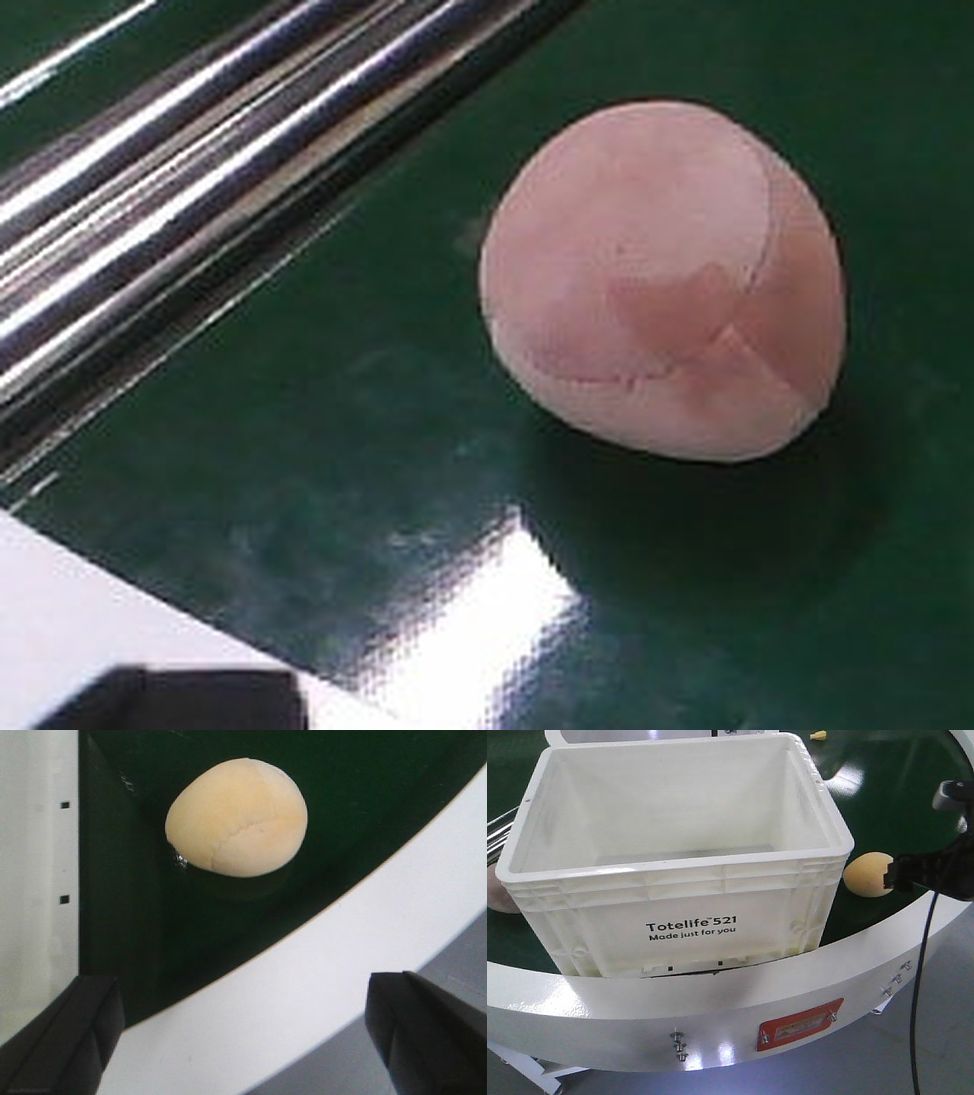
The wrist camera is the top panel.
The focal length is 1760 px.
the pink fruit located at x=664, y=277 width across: 3.3 inches
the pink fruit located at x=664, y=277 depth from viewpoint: 15.2 inches
